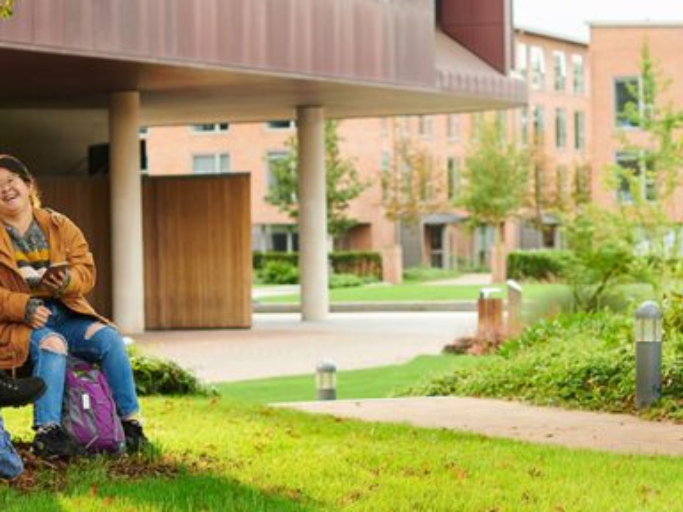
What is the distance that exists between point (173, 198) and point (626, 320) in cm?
1818

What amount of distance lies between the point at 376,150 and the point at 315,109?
36766 millimetres

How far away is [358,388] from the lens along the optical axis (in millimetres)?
19020

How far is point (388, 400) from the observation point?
49.4ft

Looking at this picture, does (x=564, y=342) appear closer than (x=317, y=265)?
Yes

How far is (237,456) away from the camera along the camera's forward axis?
930 centimetres

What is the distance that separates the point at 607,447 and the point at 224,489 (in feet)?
11.3

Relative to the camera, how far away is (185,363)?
24700 millimetres

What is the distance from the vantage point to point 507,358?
697 inches

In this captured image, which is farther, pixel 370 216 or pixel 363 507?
pixel 370 216

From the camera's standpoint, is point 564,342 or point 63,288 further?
point 564,342

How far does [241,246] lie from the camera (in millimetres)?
35988

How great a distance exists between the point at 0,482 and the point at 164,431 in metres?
3.21

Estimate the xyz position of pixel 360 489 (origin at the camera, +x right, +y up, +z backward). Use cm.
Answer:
(9, -106, -788)

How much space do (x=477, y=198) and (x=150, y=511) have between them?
6080cm

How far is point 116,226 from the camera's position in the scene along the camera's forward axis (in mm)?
33283

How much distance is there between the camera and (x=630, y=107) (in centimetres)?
4937

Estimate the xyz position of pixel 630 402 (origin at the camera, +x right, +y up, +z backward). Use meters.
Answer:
(2.26, -1.14, -13.43)

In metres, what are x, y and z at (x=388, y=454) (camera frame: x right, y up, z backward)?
(0.26, -1.08, -9.46)

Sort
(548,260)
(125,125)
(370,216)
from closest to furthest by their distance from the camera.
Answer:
(125,125) < (548,260) < (370,216)

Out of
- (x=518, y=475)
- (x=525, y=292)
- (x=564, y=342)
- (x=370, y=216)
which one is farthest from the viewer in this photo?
(x=370, y=216)

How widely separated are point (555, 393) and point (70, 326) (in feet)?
20.5

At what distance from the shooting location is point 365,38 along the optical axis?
33736 mm
